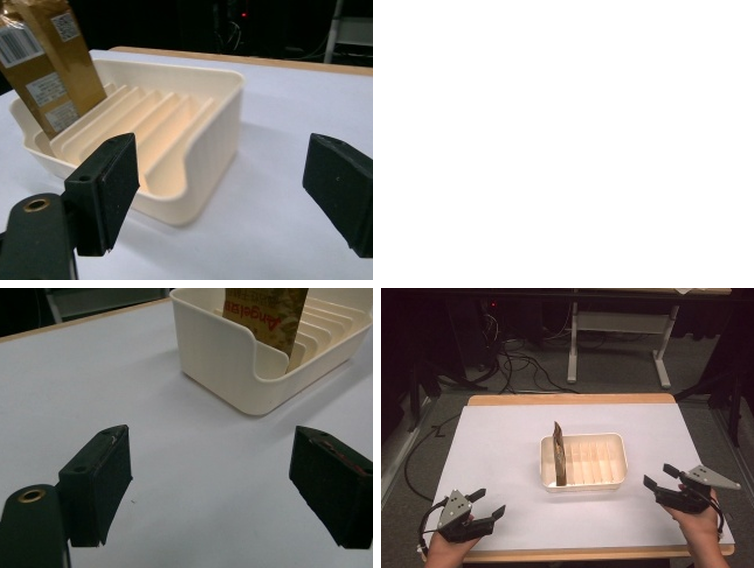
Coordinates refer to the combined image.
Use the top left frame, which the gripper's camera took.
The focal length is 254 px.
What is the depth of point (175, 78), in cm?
29.2
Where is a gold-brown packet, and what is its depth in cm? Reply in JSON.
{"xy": [33, 64], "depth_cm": 24.0}
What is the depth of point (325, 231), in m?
0.212
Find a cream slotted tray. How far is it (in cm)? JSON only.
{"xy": [209, 134], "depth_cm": 19.9}
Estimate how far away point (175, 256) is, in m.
0.214
